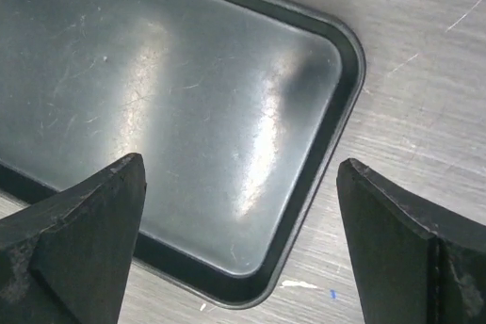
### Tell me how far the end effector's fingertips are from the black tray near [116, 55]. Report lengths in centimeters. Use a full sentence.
The straight-line distance between the gripper tips and the black tray is 22.9 cm.

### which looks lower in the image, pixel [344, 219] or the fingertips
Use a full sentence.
In the image, pixel [344, 219] appears lower than the fingertips.

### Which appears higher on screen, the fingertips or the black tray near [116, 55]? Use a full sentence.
The black tray near [116, 55] is higher in the image.

